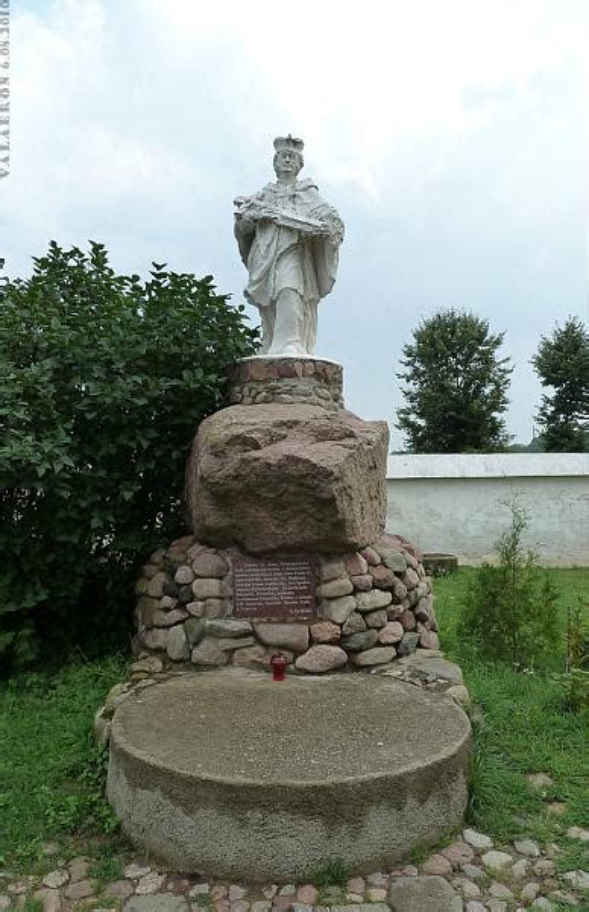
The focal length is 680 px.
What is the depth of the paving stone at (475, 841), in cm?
267.6
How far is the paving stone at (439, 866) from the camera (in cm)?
250.0
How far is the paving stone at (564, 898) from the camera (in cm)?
237.7
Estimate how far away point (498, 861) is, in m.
2.578
